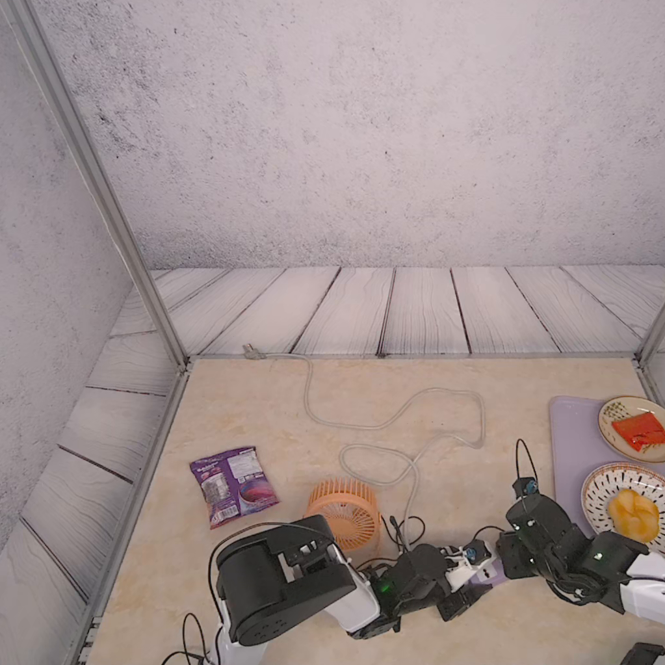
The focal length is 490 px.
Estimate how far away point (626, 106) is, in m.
0.837
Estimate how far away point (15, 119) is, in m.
0.728
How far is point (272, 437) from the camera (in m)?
1.089
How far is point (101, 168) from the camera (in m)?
0.897
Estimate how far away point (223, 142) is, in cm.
88.3
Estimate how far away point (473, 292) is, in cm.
112.2
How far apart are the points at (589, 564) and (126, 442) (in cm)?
91.8
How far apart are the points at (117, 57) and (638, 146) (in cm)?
89.5
